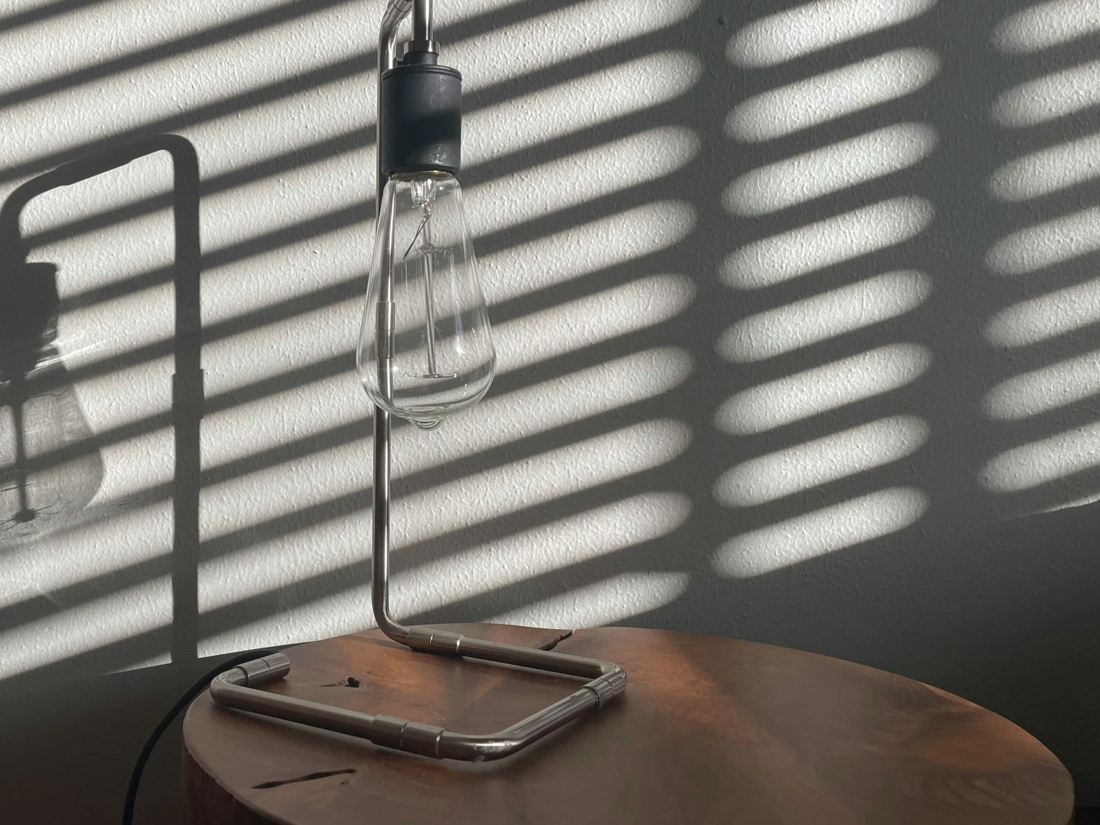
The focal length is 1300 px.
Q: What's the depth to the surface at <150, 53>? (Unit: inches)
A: approximately 32.8 inches
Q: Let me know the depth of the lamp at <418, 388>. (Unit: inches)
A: approximately 24.8 inches
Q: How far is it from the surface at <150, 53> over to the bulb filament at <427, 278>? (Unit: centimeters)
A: approximately 31.5 centimeters
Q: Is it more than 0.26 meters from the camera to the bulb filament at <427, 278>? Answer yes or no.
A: yes
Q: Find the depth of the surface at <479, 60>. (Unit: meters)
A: approximately 0.836 meters
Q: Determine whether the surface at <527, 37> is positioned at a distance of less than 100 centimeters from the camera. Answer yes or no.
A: yes
